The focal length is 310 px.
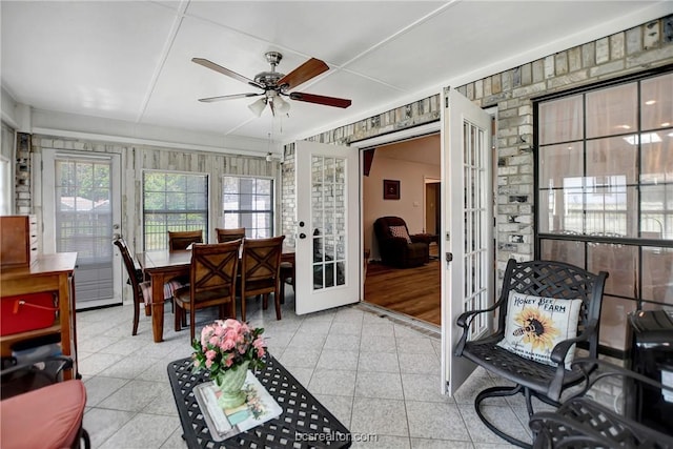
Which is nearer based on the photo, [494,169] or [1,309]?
[1,309]

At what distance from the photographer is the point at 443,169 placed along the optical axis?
2014 millimetres

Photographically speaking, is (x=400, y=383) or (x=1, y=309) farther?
(x=400, y=383)

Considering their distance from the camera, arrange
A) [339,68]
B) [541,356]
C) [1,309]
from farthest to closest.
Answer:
[339,68] > [541,356] > [1,309]

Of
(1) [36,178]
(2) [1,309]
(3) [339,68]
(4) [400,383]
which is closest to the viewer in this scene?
(2) [1,309]

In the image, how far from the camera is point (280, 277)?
387cm

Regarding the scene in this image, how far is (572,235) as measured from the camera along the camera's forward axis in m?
2.25

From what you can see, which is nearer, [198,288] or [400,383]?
[400,383]

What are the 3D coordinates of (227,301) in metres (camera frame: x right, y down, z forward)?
(-1.10, 0.77, 3.10)

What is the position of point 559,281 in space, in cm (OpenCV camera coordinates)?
(142, 36, 196)

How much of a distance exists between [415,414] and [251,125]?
4.01m

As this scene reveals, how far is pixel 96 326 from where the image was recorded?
10.9 feet

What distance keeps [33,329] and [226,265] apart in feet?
5.68

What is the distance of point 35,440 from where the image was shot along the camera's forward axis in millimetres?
1027

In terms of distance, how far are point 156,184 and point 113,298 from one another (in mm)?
1639

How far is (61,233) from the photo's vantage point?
12.5 ft

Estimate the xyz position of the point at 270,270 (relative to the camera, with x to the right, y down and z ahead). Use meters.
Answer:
(-0.73, 0.52, 3.44)

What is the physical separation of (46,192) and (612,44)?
5567 mm

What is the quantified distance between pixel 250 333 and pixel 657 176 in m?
2.55

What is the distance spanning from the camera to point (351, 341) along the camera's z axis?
2.97 metres

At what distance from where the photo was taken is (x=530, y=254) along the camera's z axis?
2.37 m

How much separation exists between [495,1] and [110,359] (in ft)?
12.5

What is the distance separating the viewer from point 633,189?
1.99 meters
